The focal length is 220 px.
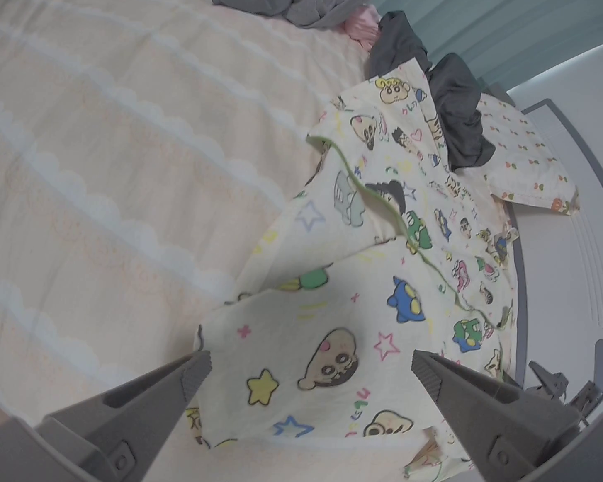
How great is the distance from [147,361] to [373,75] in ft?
1.401

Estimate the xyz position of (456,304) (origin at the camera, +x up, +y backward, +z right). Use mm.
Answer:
(-89, -252, 218)

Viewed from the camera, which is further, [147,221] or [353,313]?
[353,313]

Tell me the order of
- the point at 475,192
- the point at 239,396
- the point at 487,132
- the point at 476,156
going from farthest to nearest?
1. the point at 487,132
2. the point at 475,192
3. the point at 476,156
4. the point at 239,396

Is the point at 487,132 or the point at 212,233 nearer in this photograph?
the point at 212,233

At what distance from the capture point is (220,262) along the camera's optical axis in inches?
5.06

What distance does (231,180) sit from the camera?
0.145m

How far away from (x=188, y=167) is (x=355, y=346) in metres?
0.172

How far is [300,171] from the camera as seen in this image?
0.176 meters

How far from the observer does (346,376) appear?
13.8 cm

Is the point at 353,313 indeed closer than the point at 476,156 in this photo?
Yes

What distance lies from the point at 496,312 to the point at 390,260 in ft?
0.987

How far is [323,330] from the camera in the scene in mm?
137

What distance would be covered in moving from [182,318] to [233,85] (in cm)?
19.5

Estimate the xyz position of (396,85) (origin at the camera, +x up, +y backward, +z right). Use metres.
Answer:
(0.229, -0.257, 0.137)

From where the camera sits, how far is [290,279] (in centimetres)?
14.0

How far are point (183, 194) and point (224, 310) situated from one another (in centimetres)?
7.7

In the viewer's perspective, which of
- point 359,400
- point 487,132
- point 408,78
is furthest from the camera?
point 487,132

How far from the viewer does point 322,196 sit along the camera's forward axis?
158 mm

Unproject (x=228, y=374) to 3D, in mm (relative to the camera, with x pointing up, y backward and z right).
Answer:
(-80, -112, -44)

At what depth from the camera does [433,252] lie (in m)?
0.215

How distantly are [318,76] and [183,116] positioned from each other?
7.22 inches

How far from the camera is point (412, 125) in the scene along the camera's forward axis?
28.3cm
